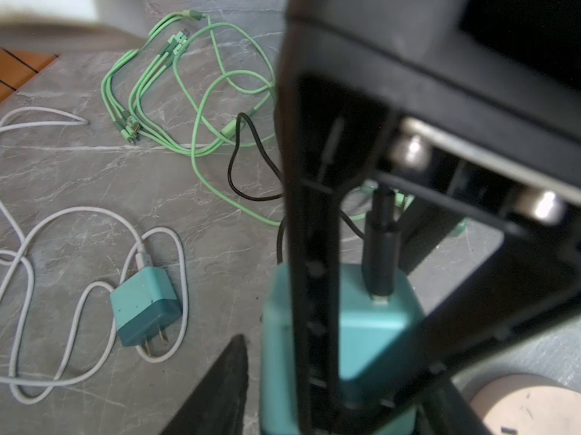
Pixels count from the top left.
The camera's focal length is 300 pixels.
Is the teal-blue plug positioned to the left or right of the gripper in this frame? Left
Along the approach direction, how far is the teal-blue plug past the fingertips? Approx. 105 mm
